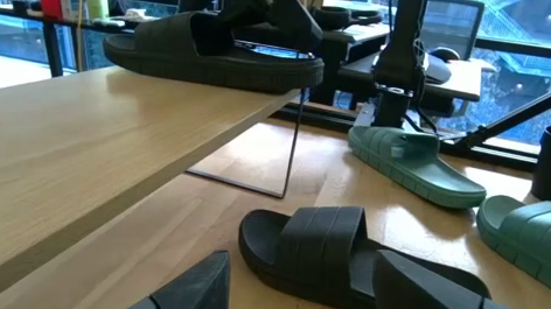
**After rotating the image 180 degrees, is the plank at (x=68, y=144) on the left or right of the black slide at (x=213, y=51)?**
right

**Is a rightward move in the image the correct choice for getting from the black slide at (x=213, y=51) to the plank at (x=68, y=144)?**
no

**If the camera focused exactly on the plank at (x=68, y=144), would the black slide at (x=213, y=51) be blurred because it lies in front of the focus or behind the focus?**
behind the focus

